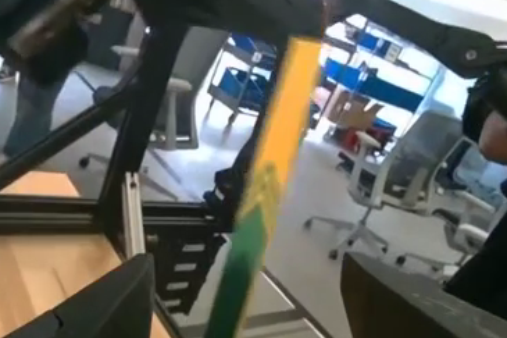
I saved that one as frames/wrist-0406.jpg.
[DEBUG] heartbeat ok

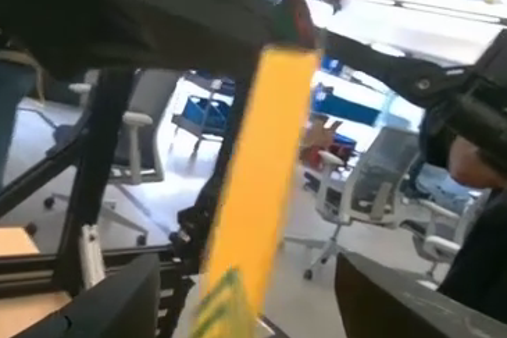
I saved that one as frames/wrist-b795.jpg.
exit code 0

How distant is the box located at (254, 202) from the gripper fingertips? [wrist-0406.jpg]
0.030 meters in a straight line.
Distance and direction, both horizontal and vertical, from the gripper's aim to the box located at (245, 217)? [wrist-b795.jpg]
Roughly 0.005 meters to the left and 0.025 meters up.
